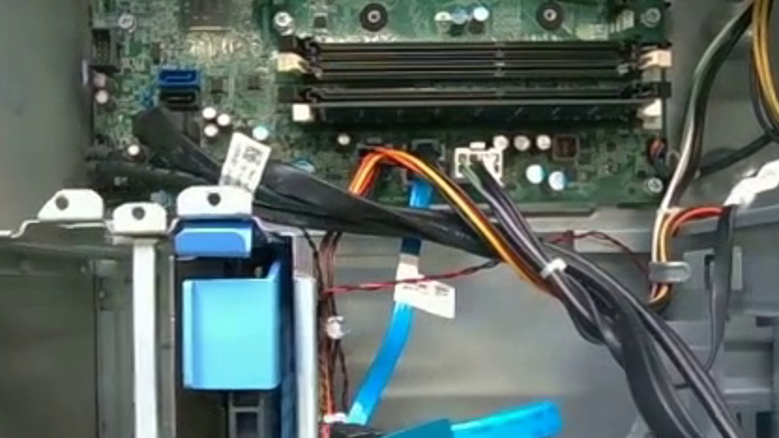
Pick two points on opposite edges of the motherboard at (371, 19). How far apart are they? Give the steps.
True size ≈ 24.1 cm
Edge pixels: (95, 17), (664, 23)
Apparent size = √((664 − 95)² + (23 − 17)²) = 569 px
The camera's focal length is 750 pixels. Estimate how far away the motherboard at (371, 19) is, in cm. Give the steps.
Distance = focal length × true size ÷ apparent size = 750 × 24.1 ÷ 569 = 31.8 cm
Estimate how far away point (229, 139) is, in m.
0.314
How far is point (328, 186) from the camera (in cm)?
24.6
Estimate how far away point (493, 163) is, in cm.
29.1
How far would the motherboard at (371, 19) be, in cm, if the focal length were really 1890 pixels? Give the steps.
Distance = focal length × true size ÷ apparent size = 1890 × 24.1 ÷ 569 = 80.1 cm
